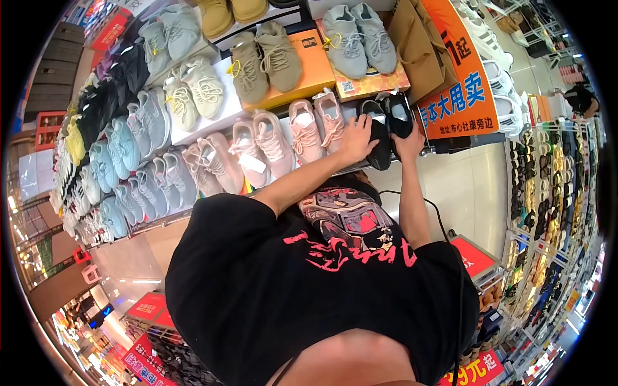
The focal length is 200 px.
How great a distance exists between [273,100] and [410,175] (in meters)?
0.453

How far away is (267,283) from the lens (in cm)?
17.8

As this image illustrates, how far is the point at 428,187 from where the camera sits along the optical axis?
1448mm

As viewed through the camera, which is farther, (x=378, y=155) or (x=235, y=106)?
(x=378, y=155)

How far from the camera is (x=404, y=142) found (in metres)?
0.513

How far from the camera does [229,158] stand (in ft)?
2.053

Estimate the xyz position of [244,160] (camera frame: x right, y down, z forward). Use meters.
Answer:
(-0.209, -0.101, 0.599)

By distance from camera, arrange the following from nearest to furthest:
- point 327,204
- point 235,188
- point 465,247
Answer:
point 327,204 < point 235,188 < point 465,247

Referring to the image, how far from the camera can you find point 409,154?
50.0 cm

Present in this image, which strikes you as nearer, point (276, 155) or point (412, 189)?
point (412, 189)

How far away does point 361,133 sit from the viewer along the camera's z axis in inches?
20.28

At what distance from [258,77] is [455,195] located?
173.8 cm

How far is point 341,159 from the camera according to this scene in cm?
47.4

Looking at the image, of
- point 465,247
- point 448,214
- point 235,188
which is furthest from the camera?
point 448,214

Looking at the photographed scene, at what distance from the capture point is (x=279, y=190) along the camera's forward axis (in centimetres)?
40.3

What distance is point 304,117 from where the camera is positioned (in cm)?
53.4

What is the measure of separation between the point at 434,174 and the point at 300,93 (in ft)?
4.532

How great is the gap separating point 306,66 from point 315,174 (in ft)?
1.123

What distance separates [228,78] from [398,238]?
624 mm

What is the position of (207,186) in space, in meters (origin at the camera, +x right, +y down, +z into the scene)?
(-0.367, -0.023, 0.642)

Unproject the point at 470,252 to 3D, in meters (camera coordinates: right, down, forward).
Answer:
(1.229, 0.461, 1.096)

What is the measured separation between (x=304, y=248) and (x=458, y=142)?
1.656ft

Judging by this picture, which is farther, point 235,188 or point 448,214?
point 448,214
